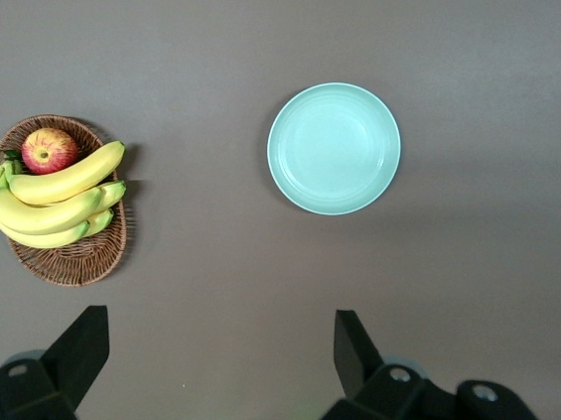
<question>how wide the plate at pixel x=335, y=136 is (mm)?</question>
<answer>198</answer>
